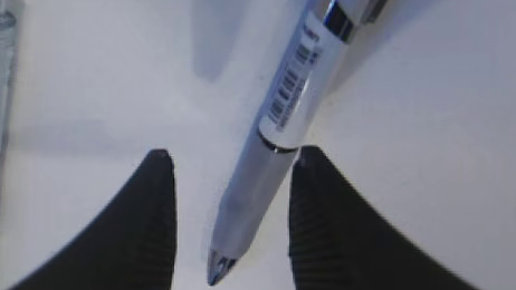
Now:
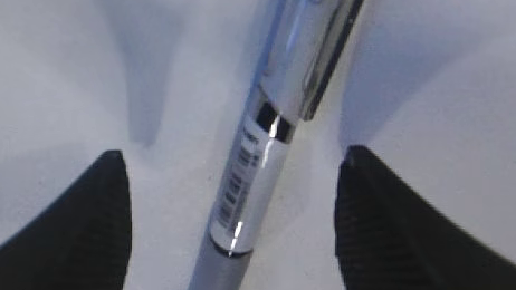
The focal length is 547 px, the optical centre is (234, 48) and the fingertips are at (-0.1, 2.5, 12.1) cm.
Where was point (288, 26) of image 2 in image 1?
out of view
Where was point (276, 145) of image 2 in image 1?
[337, 44]
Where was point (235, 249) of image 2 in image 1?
[282, 145]
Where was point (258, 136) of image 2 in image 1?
[319, 33]
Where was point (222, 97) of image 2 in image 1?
out of view
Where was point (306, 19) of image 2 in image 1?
out of view
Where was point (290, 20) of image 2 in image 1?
out of view
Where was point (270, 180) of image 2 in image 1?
[326, 77]
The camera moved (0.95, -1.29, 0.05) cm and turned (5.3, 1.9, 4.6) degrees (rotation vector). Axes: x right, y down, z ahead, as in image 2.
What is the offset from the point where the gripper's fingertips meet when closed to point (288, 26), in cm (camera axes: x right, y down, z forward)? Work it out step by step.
Match in image 1: out of view, so can't triangulate
Depth ≈ 11.2 cm
Right of the camera = (x - centre x) · depth / focal length = (288 - 234) · 11.2 / 547 = 1.1 cm
Down from the camera = (y - centre y) · depth / focal length = (26 - 48) · 11.2 / 547 = -0.5 cm
Offset = (right, down, depth) - fingertips = (1.1, -0.5, 11.2) - (-0.1, 2.5, 12.1) = (1.2, -3.0, -0.9) cm
If I closed now, would that point be between the fingertips? no
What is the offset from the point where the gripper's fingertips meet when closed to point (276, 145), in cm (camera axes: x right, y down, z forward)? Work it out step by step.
Match in image 1: (337, 44)
Lens distortion: small
Corrected for the turn = (337, 44) rotated by (-5.3, -1.9, -4.6) degrees = (320, 87)
Disparity in y = 87 - 145 = -58 px
Pixels from centre = 87 - 48 = 39 px
Depth = (focal length · move down - pixels from centre · move ahead) / disparity = (547 · (-1.29) - 39 · 0.05) / (-58) = (-705.63 - 1.95) / (-58) = -707.58 / (-58) = 12.2 cm
Right of the camera = (x - centre x) · depth / focal length = (276 - 234) · 12.2 / 547 = 0.9 cm
Down from the camera = (y - centre y) · depth / focal length = (145 - 48) · 12.2 / 547 = 2.2 cm
Offset = (right, down, depth) - fingertips = (0.9, 2.2, 12.2) - (-0.1, 2.5, 12.1) = (1.0, -0.3, 0.1) cm
If I closed now, would that point be between the fingertips? yes
